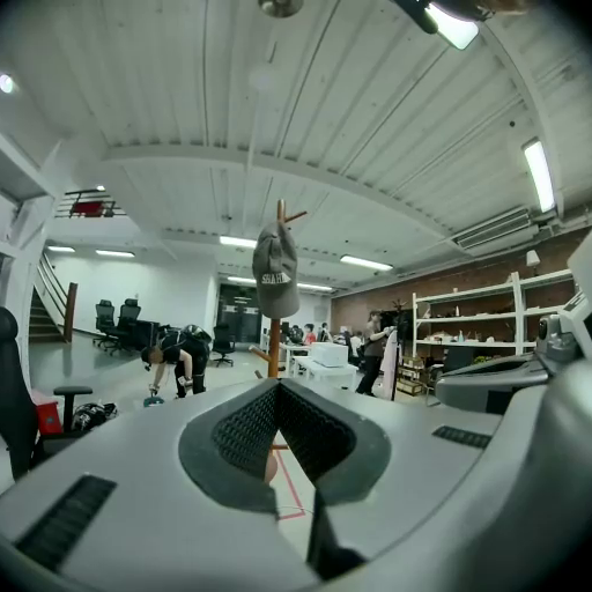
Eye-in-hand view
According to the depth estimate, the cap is 44.2 cm from the camera.
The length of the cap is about 26.2 cm.
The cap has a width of 11.3 cm.
